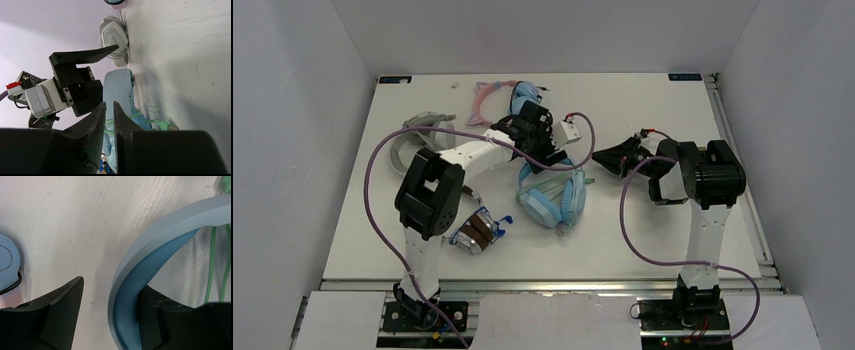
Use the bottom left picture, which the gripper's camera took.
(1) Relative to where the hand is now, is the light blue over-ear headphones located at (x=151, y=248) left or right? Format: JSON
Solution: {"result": "right"}
